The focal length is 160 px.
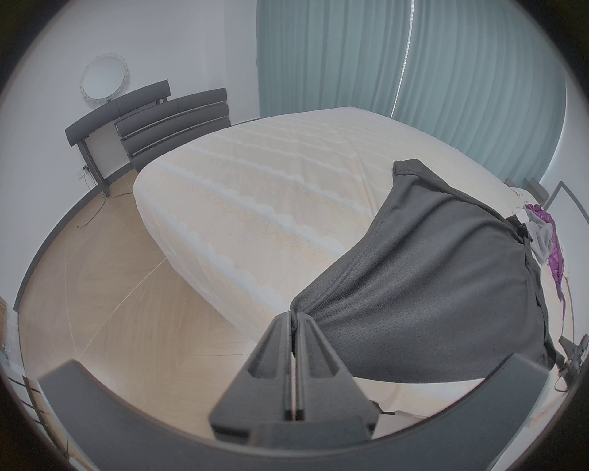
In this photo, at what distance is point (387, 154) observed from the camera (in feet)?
1.092

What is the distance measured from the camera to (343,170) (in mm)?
254

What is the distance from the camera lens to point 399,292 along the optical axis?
0.114m

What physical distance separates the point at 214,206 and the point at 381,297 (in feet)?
0.678

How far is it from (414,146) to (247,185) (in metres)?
0.613

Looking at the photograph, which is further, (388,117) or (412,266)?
(388,117)

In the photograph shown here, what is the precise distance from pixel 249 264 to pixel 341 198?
14.4 centimetres

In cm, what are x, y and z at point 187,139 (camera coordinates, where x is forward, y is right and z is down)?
(129.6, -110.1, -99.9)

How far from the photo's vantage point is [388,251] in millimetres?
137

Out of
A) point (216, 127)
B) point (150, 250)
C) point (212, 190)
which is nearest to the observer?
point (212, 190)

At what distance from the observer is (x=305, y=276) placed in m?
0.140

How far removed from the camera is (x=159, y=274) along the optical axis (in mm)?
547

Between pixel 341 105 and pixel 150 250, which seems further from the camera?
pixel 341 105

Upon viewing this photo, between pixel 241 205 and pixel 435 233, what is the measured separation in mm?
241

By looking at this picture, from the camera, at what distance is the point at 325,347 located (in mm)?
61

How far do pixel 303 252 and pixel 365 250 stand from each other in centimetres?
5.8

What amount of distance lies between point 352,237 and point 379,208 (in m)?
0.071

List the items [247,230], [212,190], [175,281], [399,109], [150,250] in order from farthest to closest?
[399,109]
[150,250]
[175,281]
[212,190]
[247,230]

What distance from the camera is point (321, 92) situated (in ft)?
4.236

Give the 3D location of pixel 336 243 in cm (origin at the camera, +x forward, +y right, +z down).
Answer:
(16.1, 4.4, 0.8)

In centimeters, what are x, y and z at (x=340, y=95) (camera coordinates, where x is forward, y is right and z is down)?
(121.8, 45.5, -138.9)

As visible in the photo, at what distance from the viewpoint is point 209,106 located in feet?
4.183

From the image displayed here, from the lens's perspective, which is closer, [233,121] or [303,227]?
[303,227]
